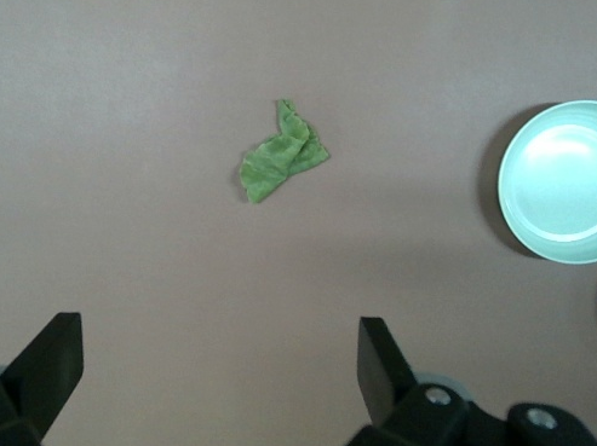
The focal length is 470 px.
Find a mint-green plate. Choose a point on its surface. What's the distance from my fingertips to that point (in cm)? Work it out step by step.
Where the fingertips would meet: at (221, 340), depth ≈ 16.4 cm
Mint-green plate: at (566, 185), depth ≈ 58.2 cm
Forward = object depth − fingertip depth = 58.2 − 16.4 = 41.8 cm
Right of the fingertips ≈ 40.4 cm
Down from the fingertips ≈ -3.5 cm
Distance = √(forward² + right² + down²) = √(41.8² + 40.4² + (-3.5)²) = 58.2 cm
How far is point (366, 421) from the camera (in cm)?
60.9
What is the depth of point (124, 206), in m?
0.59
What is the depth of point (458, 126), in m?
0.58
